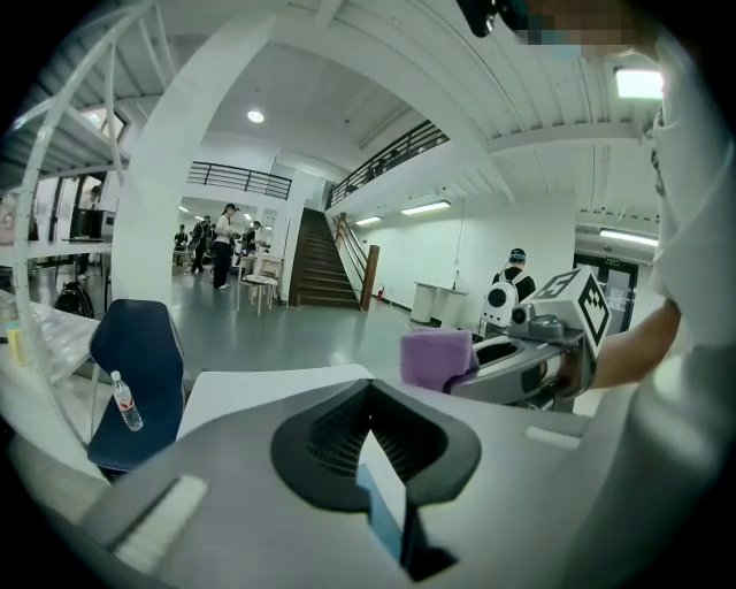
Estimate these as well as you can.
Query: In the actual world, the spot at <359, 290> is how far from the staircase @ <313, 259>? Report lengths in m. Roughly is fine. Leave out the unit.
Result: 1.2
Query: Quick one: depth of the staircase @ <313, 259>? Report lengths in m. Roughly is fine. Leave out the unit.
Result: 3.6
Query: In this picture, how far from the camera is the spot at <316, 150>? Report lengths in m. Roughly is fine. Leave out the unit.
Result: 4.7
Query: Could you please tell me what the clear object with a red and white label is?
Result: It is a plastic water bottle.
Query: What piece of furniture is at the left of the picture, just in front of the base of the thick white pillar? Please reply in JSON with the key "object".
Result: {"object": "chair"}
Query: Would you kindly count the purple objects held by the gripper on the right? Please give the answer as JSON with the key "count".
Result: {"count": 1}
Query: Who's closer to the camera, the spot at <350, 154> or the spot at <217, 300>?
Result: spot at <217, 300>
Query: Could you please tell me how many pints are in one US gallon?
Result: Eight pints
